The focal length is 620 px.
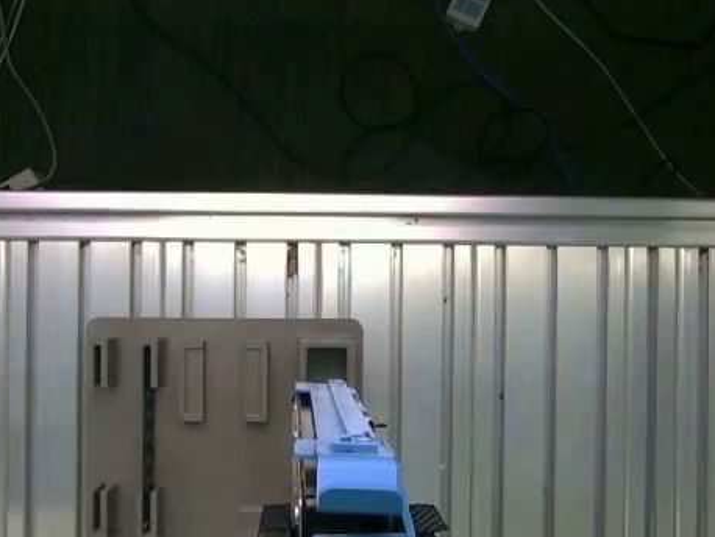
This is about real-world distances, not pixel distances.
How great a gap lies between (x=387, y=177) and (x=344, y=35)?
1.032 feet

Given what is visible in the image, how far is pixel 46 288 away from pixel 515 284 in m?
0.361

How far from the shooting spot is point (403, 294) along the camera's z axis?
48.0cm

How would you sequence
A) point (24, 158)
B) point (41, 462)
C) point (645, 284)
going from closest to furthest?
point (41, 462) → point (645, 284) → point (24, 158)

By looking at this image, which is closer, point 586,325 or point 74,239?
point 74,239

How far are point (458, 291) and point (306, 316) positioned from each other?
11.8cm

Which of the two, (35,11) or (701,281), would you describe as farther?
(35,11)

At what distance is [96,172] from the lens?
1.278 meters

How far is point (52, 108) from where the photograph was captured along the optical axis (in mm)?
1276

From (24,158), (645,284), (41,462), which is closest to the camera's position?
(41,462)

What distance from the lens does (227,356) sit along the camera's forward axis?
0.455 meters

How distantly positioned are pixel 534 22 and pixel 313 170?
571 millimetres

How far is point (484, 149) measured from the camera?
4.441 ft

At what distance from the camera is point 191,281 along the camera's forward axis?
46.9cm

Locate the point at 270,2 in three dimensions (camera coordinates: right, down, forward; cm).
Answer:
(-18.5, -56.3, 132.0)

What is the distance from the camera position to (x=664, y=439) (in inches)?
19.31

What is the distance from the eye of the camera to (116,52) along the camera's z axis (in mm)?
1292

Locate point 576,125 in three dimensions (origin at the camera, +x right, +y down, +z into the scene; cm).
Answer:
(46.5, -30.3, 137.4)

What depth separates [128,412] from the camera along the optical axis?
0.447m

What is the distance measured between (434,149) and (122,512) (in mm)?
1056

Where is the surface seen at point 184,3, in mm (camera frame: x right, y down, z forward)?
(-366, -561, 1306)

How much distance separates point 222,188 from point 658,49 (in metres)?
0.981

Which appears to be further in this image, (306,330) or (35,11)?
(35,11)
